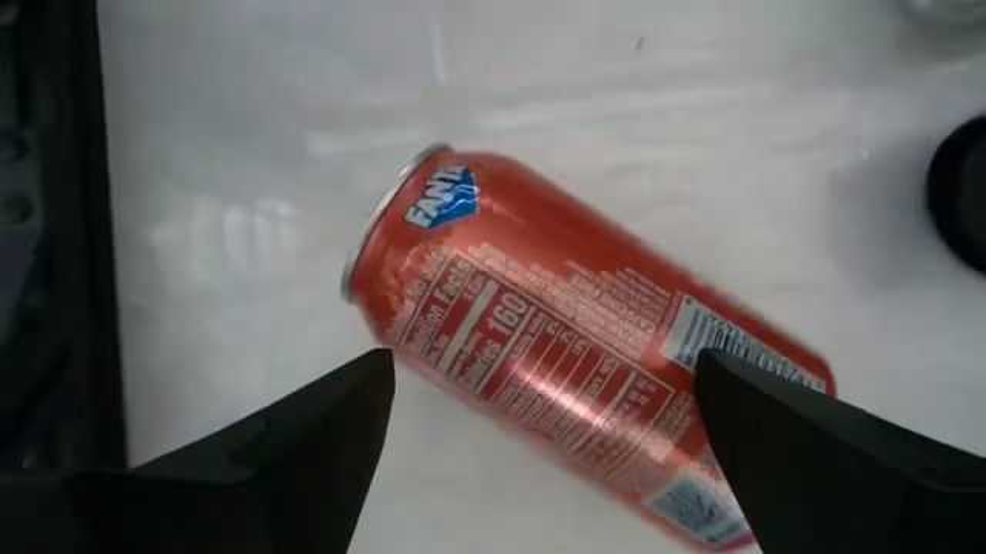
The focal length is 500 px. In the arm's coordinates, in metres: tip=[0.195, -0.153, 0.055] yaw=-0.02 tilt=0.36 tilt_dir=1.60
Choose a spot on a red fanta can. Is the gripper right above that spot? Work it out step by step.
Red fanta can: pixel (576, 340)
Spot straight below the gripper: (543, 369)
Error right in the picture ≈ 0.008 m
Error up in the picture ≈ 0.006 m
Picture right, in the arm's axes = (cos(yaw), sin(yaw)) = (cos(-0.02), sin(-0.02)) = (1.000, -0.020)
Picture up, in the arm's axes = (-sin(yaw), cos(yaw)) = (0.020, 1.000)
Move = error right × picture right + error up × picture up = 0.008 × (1.000, -0.020) + 0.006 × (0.020, 1.000) = (0.008, 0.006) m
New position = tip + move = (0.195, -0.153) + (0.008, 0.006) = (0.203, -0.147) m
Distance to move = √(0.008² + 0.006²) = 0.010 m
Lined up (within 0.02 m)? 0.010 < 0.02, so yes
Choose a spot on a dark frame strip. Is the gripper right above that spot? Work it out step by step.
Dark frame strip: pixel (45, 231)
Spot straight below the gripper: (543, 369)
Error right in the picture ≈ -0.175 m
Error up in the picture ≈ 0.040 m
Picture right, in the arm's axes = (cos(yaw), sin(yaw)) = (cos(-0.02), sin(-0.02)) = (1.000, -0.020)
Picture up, in the arm's axes = (-sin(yaw), cos(yaw)) = (0.020, 1.000)
Move = error right × picture right + error up × picture up = -0.175 × (1.000, -0.020) + 0.040 × (0.020, 1.000) = (-0.174, 0.043) m
New position = tip + move = (0.195, -0.153) + (-0.174, 0.043) = (0.021, -0.110) m
Distance to move = √((-0.174)² + 0.043²) = 0.179 m
Lined up (within 0.02 m)? 0.179 ≥ 0.02, so no
